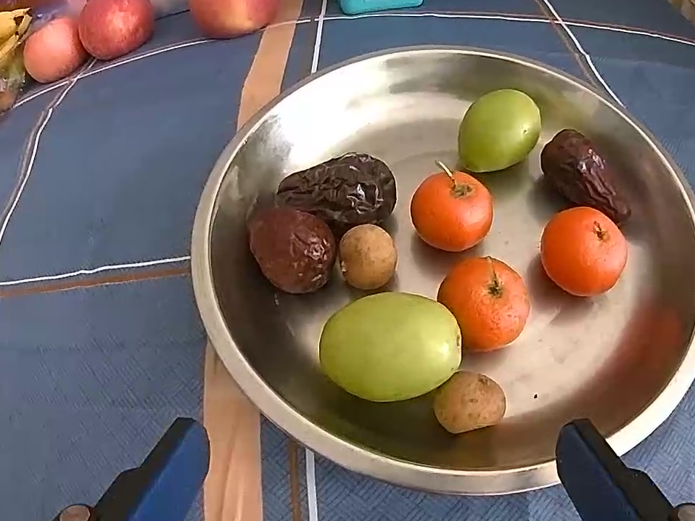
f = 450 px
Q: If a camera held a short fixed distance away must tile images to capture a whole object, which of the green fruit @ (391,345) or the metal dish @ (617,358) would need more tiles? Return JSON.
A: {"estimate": "the metal dish"}
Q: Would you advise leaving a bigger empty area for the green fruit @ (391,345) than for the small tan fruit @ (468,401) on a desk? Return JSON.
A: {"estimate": "yes"}
